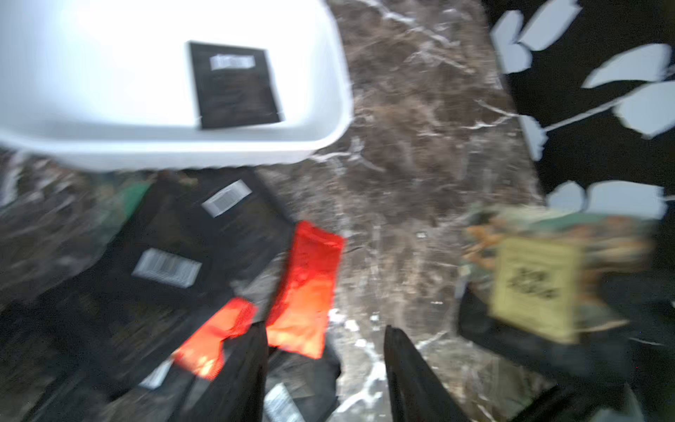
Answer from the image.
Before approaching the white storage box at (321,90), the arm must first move 10 mm left and 77 mm up.
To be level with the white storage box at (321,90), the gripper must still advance 194 mm.
